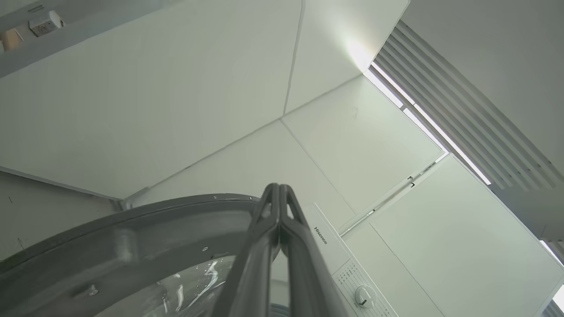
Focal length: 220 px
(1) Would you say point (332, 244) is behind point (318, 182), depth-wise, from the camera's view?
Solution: no
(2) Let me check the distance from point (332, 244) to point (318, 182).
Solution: 49.9 cm
